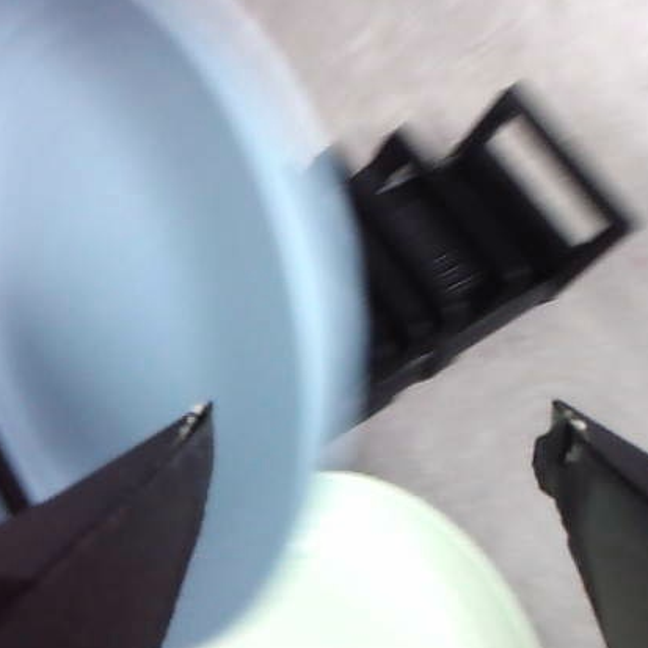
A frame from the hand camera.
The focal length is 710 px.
The in-plane displacement between the gripper axis and the light blue plate at (113, 220) amounts to 3.3 in left and 0.4 in up.
The distance from the camera to the light blue plate at (113, 220) comes out to 8.9 in.
